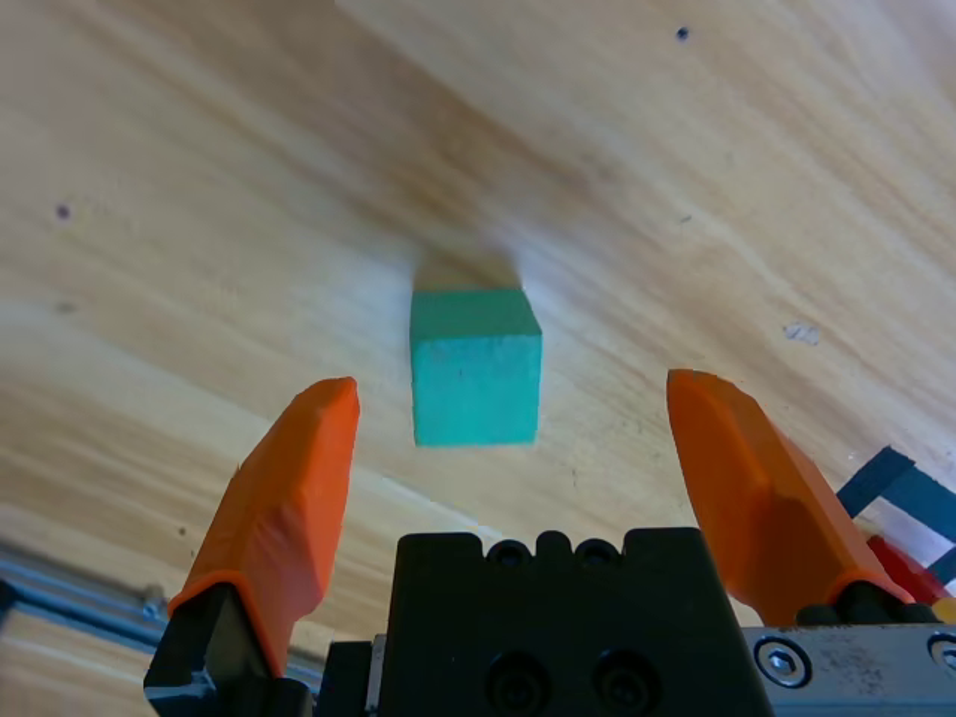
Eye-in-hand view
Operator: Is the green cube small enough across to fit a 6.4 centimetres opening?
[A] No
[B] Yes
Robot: B
